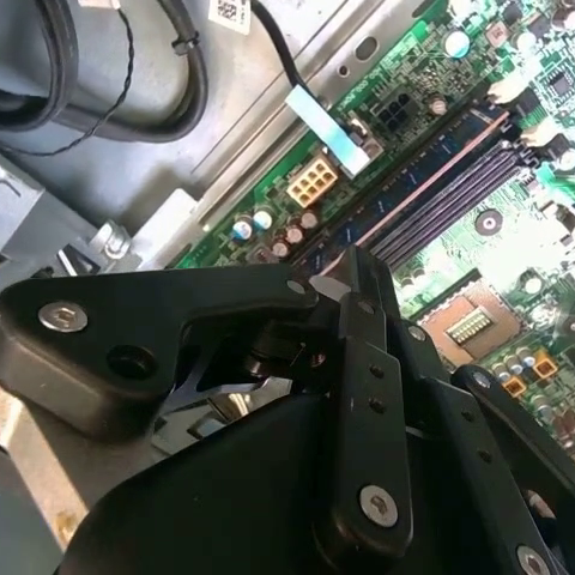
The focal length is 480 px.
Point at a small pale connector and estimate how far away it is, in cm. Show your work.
Pixel: (307, 186)
Edges: (293, 199), (332, 164)
Span in the image = √((332 - 293)² + (199 - 164)²) = 52 px
True span ≈ 2.0 cm
Depth = focal length × true span / span in the image = 480 × 2.0 / 52 = 18.5 cm
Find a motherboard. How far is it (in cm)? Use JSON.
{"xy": [539, 188], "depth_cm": 19.6}
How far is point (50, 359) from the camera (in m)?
0.062
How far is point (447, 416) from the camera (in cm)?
8.8
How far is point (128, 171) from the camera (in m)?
0.205
